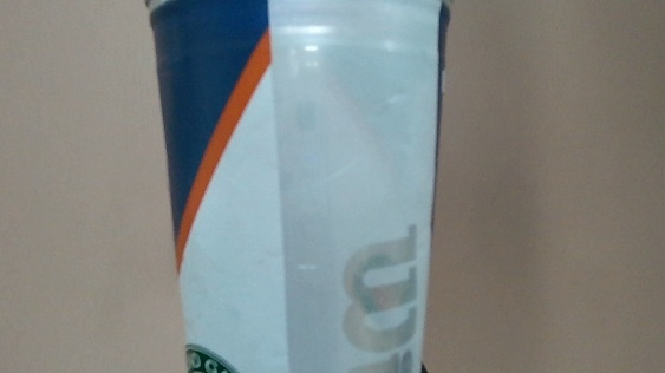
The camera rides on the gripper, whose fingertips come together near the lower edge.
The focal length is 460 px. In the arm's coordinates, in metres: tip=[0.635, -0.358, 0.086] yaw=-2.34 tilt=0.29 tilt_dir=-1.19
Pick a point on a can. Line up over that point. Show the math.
Can: pixel (300, 48)
Spot straight below the gripper: (316, 371)
Gap right in the image ≈ -0.007 m
Gap up in the image ≈ 0.074 m
Image right, in the arm's axes = (cos(yaw), sin(yaw)) = (cos(-2.34), sin(-2.34)) = (-0.696, -0.718)
Image up, in the arm's axes = (-sin(yaw), cos(yaw)) = (0.718, -0.696)
Move = gap right × image right + gap up × image up = -0.007 × (-0.696, -0.718) + 0.074 × (0.718, -0.696) = (0.058, -0.046) m
Target = tip + move = (0.635, -0.358) + (0.058, -0.046) = (0.693, -0.404) m
Length of the move = √(0.058² + (-0.046)²) = 0.074 m
Lined up already (within 0.02 m)? 0.074 ≥ 0.02, so no
